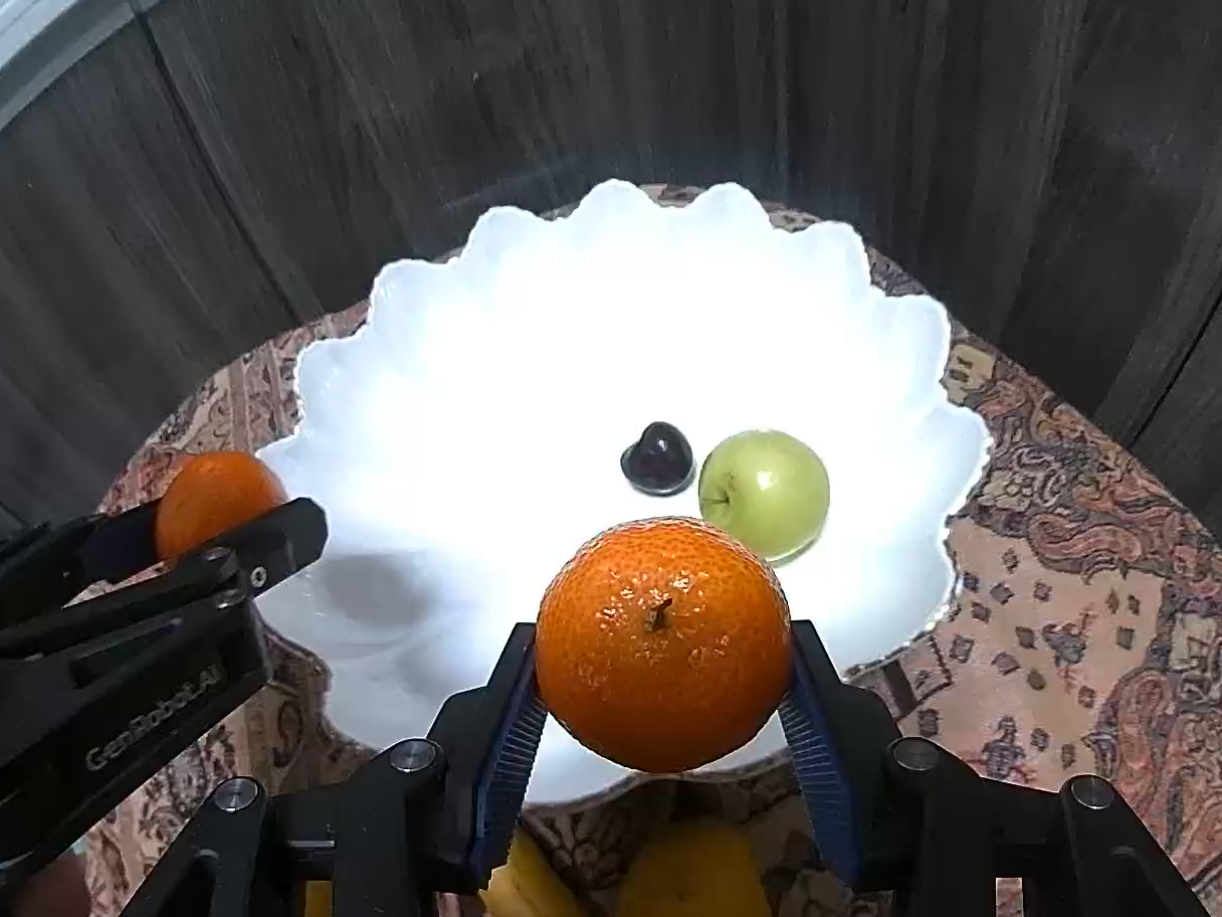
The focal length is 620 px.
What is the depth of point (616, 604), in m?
0.096
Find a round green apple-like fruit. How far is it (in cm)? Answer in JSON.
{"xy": [761, 487], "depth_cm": 21.0}
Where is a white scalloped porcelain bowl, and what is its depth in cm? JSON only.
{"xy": [459, 441], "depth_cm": 28.6}
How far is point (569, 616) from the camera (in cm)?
9.8
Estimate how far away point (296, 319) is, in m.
0.421
